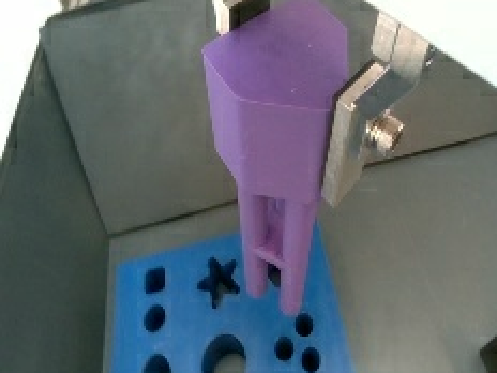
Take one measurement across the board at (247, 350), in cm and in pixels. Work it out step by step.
Real size ≈ 23.7 cm
Opposite edges: (108, 350), (348, 350)
Size in the image = 348 − 108 = 240 px
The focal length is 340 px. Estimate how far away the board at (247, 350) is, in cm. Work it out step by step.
Depth = focal length × real size / size in the image = 340 × 23.7 / 240 = 33.6 cm
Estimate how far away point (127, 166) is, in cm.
43.5
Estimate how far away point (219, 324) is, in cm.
33.9
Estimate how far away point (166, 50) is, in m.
0.417
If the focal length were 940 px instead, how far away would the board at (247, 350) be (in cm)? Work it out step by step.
Depth = focal length × real size / size in the image = 940 × 23.7 / 240 = 92.8 cm
